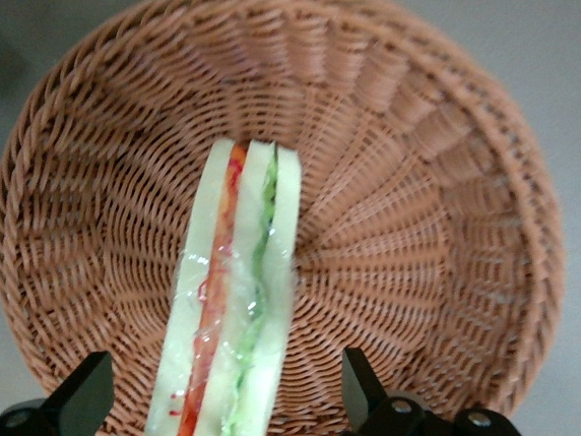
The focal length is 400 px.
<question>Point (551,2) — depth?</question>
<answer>Maybe 208 millimeters.</answer>
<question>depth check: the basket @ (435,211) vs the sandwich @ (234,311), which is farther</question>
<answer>Probably the basket.</answer>
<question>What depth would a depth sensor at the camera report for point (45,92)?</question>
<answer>Maybe 187 millimeters.</answer>
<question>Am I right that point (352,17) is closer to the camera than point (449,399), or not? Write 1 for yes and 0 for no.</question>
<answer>1</answer>
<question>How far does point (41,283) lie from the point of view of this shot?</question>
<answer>Looks like 227 millimeters.</answer>
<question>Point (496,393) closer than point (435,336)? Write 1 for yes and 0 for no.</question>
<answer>1</answer>
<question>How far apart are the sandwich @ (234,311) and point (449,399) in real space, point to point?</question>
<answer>Roughly 145 millimeters in a straight line.</answer>
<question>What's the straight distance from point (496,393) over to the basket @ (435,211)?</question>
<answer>Straight line: 100 millimeters.</answer>
